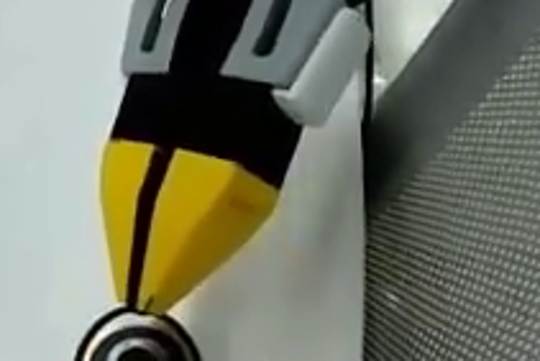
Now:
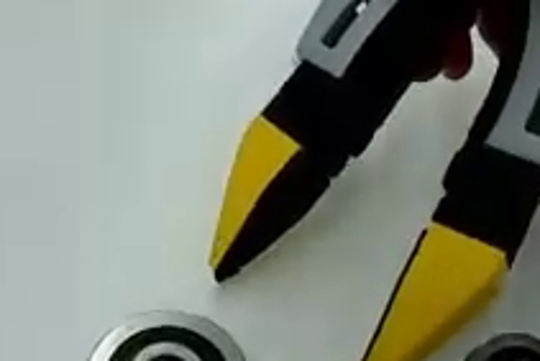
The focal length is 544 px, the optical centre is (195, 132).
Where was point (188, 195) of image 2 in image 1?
out of view
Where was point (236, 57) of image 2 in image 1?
[9, 97]
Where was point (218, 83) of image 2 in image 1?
out of view
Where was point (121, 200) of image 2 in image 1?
out of view
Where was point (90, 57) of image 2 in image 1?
out of view
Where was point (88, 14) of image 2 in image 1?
out of view
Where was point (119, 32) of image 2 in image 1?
out of view
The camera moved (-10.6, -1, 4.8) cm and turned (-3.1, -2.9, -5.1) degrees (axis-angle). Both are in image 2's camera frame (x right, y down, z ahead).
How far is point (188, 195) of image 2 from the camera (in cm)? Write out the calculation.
Same point in image 1: out of view, so can't triangulate
Depth by eye ~ 19.2 cm
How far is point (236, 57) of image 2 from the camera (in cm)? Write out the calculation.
Same point in image 1: (9, 97)
Lens distortion: too large to triangulate
Depth by eye ~ 25.0 cm
